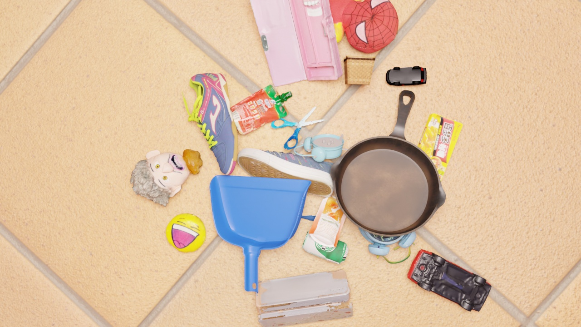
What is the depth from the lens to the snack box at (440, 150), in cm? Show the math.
Opposite edges: (461, 123), (440, 178)
Real size parallel to the image plane ≈ 13.7 cm
Size in pixels = √((461 − 440)² + (178 − 123)²) = 59 px
Focal length ≈ 420 px
Depth = focal length × real size ÷ size in pixels = 420 × 13.7 ÷ 59 = 97.5 cm
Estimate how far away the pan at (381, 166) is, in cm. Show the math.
Opposite edges: (414, 99), (333, 186)
Real size parallel to the image plane ≈ 26.8 cm
Size in pixels = √((414 − 333)² + (186 − 99)²) = 119 px
Depth = focal length × real size ÷ size in pixels = 420 × 26.8 ÷ 119 = 94.6 cm
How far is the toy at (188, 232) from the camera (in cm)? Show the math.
Opposite edges: (165, 232), (205, 232)
Real size parallel to the image plane ≈ 9.4 cm
Size in pixels = 205 − 165 = 40 px
Depth = focal length × real size ÷ size in pixels = 420 × 9.4 ÷ 40 = 98.7 cm
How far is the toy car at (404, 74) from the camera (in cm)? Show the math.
Opposite edges: (386, 76), (426, 74)
Real size parallel to the image plane ≈ 9.5 cm
Size in pixels = √((426 − 386)² + (76 − 74)²) = 40 px
Depth = focal length × real size ÷ size in pixels = 420 × 9.5 ÷ 40 = 99.8 cm
